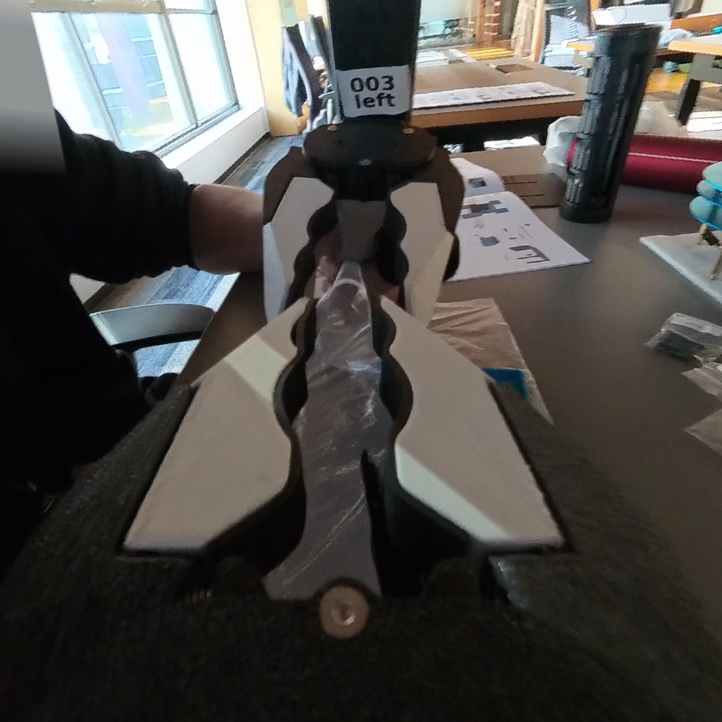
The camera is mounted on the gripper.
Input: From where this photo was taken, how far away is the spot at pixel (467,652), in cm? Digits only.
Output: 5.0
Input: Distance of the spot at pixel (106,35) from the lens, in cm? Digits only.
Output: 253.4
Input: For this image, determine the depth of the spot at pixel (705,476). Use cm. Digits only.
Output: 23.1
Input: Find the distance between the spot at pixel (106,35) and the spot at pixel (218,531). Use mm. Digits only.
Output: 3610
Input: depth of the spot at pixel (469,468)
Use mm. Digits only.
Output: 76
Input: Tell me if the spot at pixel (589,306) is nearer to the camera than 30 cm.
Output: No.
